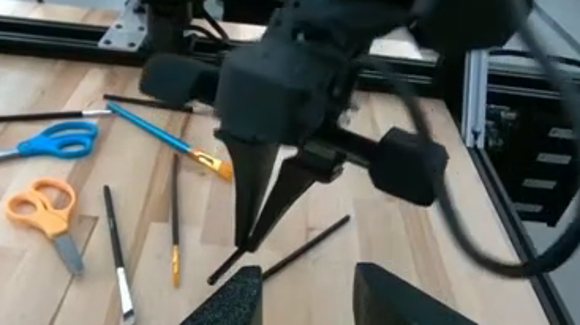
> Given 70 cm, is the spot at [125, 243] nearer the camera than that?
yes
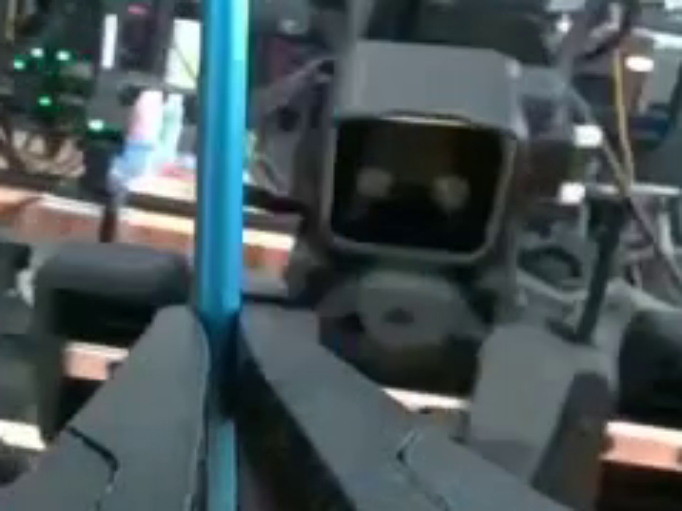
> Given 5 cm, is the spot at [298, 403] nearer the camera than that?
no
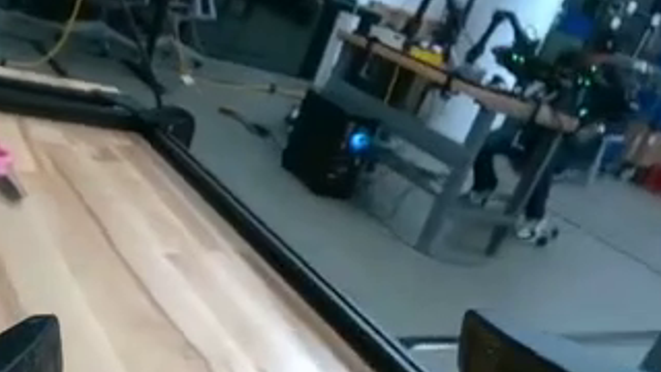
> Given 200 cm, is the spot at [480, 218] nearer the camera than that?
no
